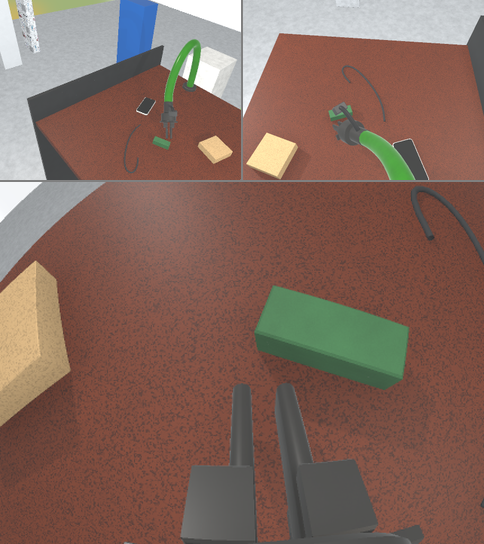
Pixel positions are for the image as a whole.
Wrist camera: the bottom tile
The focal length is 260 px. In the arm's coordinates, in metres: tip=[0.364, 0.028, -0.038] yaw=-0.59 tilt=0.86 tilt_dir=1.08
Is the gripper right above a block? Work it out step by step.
Block: pixel (333, 337)
Where the gripper would land if lowered straight down: (264, 404)
Gap right in the image ≈ 0.037 m
Gap up in the image ≈ 0.028 m
Image right, in the arm's axes = (cos(yaw), sin(yaw)) = (cos(-0.59), sin(-0.59)) = (0.831, -0.556)
Image up, in the arm's axes = (-sin(yaw), cos(yaw)) = (0.556, 0.831)
Move = gap right × image right + gap up × image up = 0.037 × (0.831, -0.556) + 0.028 × (0.556, 0.831) = (0.046, 0.003) m
Goal = tip + move = (0.364, 0.028) + (0.046, 0.003) = (0.410, 0.031) m
Length of the move = √(0.046² + 0.003²) = 0.046 m
Lined up (within 0.02 m)? 0.046 ≥ 0.02, so no
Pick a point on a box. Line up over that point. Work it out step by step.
Box: pixel (16, 348)
Where the gripper would land if lowered straight down: (264, 404)
Gap right in the image ≈ -0.177 m
Gap up in the image ≈ 0.027 m
Image right, in the arm's axes = (cos(yaw), sin(yaw)) = (cos(-0.59), sin(-0.59)) = (0.831, -0.556)
Image up, in the arm's axes = (-sin(yaw), cos(yaw)) = (0.556, 0.831)
Move = gap right × image right + gap up × image up = -0.177 × (0.831, -0.556) + 0.027 × (0.556, 0.831) = (-0.132, 0.121) m
Goal = tip + move = (0.364, 0.028) + (-0.132, 0.121) = (0.232, 0.149) m
Length of the move = √((-0.132)² + 0.121²) = 0.179 m
Already lined up (within 0.02 m)? 0.179 ≥ 0.02, so no
